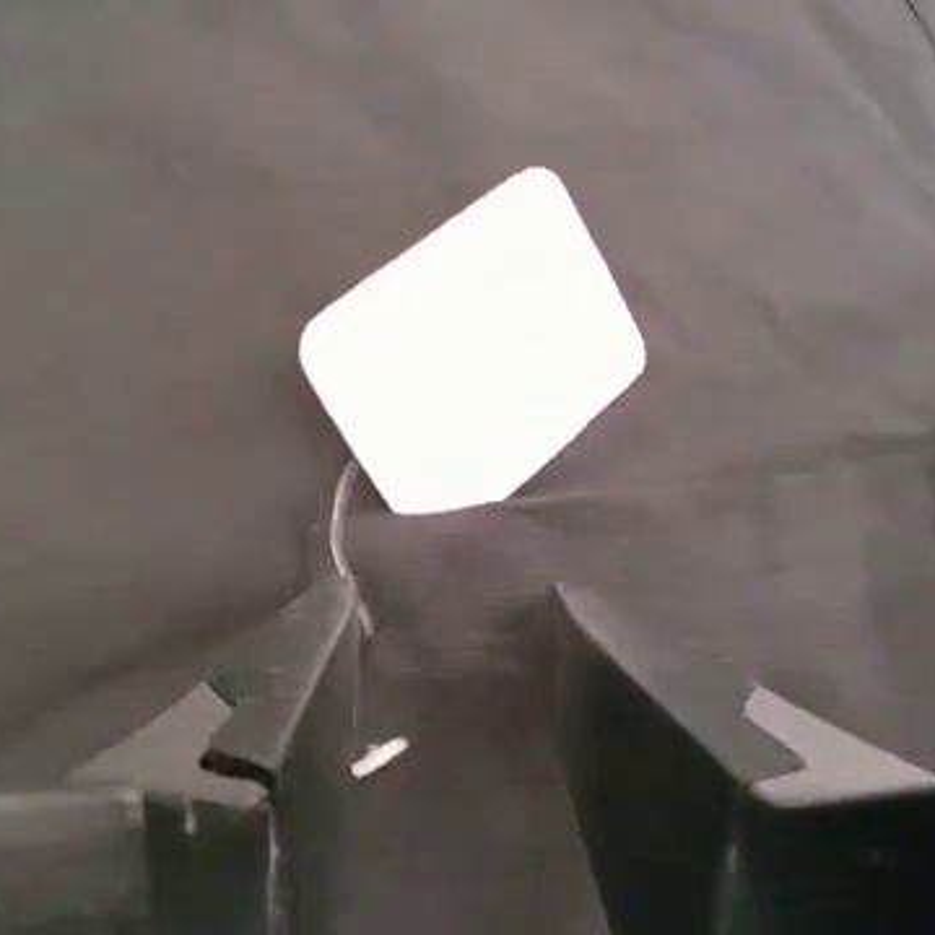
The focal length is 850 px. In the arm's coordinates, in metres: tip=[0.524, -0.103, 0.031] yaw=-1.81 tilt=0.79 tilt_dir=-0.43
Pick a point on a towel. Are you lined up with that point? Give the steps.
Towel: pixel (442, 562)
Where the gripper would land if lowered straight down: (415, 640)
Gap right in the picture ≈ 0.004 m
Gap up in the picture ≈ 0.012 m
Picture right, in the arm's axes = (cos(yaw), sin(yaw)) = (cos(-1.81), sin(-1.81)) = (-0.237, -0.972)
Picture up, in the arm's axes = (-sin(yaw), cos(yaw)) = (0.972, -0.237)
Move = gap right * picture right + gap up * picture up = 0.004 * (-0.237, -0.972) + 0.012 * (0.972, -0.237) = (0.011, -0.007) m
Goal = tip + move = (0.524, -0.103) + (0.011, -0.007) = (0.535, -0.110) m
Length of the move = sqrt(0.011^2 + (-0.007)^2) = 0.013 m
Lined up (within 0.02 m)? 0.013 < 0.02, so yes
